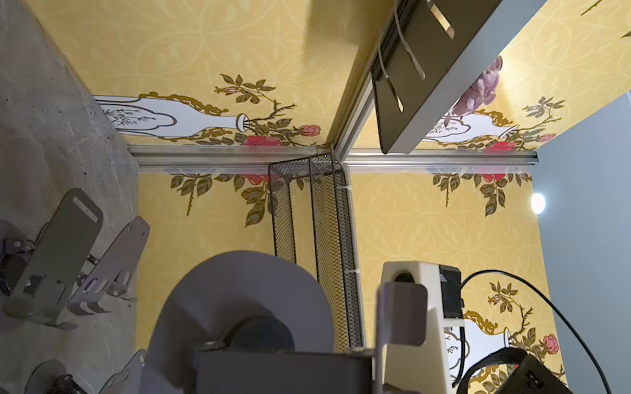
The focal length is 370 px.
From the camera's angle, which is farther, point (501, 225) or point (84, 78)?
point (501, 225)

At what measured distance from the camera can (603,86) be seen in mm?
660

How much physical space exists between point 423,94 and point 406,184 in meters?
0.528

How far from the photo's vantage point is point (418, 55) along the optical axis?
14.83 inches

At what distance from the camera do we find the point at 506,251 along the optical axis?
872 millimetres

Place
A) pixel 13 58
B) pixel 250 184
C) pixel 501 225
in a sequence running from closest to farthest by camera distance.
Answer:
pixel 13 58, pixel 250 184, pixel 501 225

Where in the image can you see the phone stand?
[284, 380]

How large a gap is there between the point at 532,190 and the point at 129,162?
3.072 ft

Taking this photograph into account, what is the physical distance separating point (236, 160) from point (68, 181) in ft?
1.172

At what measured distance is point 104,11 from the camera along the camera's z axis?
465 millimetres

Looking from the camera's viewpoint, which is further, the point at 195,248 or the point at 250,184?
the point at 250,184

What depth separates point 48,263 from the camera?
25.7 centimetres

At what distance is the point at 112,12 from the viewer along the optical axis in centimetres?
46.8

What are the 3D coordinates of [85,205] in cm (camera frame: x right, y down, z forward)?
(-15.5, 0.7, 28.0)

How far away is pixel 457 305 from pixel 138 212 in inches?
28.02

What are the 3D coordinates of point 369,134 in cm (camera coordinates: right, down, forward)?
(11.8, -11.9, 76.4)

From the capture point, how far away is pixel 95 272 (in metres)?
0.331

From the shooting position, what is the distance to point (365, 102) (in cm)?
59.9
